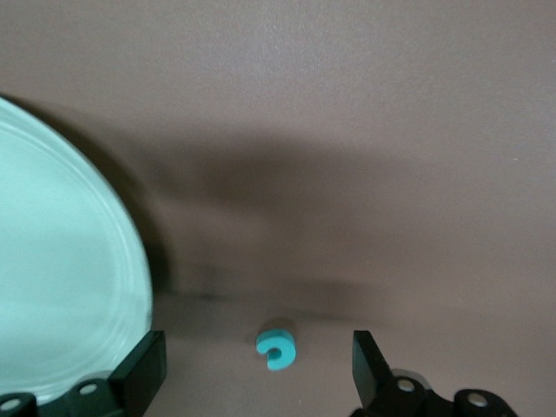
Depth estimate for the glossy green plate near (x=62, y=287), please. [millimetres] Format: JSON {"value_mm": 185}
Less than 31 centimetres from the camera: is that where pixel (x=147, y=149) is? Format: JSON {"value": true}
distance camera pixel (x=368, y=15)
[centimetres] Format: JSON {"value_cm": 15.6}
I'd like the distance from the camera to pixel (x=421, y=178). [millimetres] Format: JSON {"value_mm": 181}
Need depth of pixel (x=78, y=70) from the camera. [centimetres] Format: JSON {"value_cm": 15.8}
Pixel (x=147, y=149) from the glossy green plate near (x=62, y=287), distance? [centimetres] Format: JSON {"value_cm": 9.2}
